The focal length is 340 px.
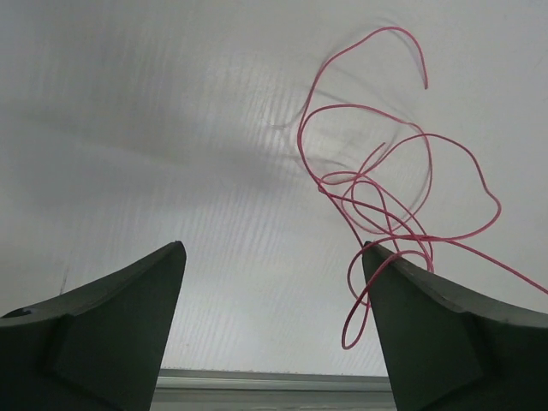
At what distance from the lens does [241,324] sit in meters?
0.23

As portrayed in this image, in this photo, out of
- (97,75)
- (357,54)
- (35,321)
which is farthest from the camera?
(357,54)

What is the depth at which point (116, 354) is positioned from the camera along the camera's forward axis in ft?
0.29

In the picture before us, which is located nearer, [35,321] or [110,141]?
[35,321]

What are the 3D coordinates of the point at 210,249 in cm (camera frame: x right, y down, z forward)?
(-3.3, 2.2, 19.8)

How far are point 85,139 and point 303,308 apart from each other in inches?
6.74

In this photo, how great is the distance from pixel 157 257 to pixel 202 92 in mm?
89

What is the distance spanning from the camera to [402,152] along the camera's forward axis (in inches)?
8.23

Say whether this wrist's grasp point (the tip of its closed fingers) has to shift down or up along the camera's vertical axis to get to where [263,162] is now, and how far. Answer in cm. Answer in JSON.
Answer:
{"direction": "up", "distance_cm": 4.6}

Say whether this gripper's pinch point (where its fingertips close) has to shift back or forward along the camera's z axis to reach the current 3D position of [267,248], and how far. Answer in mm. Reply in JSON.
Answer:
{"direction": "forward", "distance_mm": 59}

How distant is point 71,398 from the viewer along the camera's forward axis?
71 millimetres

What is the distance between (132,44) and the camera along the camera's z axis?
0.492 ft

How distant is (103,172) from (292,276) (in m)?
0.13

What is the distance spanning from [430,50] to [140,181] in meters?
0.18

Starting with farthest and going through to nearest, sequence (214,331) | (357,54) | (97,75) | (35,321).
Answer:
(214,331)
(357,54)
(97,75)
(35,321)

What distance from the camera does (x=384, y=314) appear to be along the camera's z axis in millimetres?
119

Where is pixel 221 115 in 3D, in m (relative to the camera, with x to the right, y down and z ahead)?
(-0.023, -0.051, 0.172)

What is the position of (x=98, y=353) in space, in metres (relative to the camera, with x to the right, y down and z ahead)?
(-0.040, 0.034, 0.080)

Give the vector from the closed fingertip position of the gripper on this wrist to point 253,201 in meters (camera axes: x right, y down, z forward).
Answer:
(-0.006, -0.024, 0.045)

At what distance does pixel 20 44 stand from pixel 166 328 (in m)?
0.13

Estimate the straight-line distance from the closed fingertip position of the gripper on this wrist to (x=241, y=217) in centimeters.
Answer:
5.0

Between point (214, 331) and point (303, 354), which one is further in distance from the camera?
point (303, 354)

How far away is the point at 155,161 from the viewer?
17.1 centimetres

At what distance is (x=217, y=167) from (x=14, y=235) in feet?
0.35

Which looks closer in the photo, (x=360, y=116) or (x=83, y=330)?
(x=83, y=330)

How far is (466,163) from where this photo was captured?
0.741 ft

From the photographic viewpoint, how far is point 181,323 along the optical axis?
21.3cm
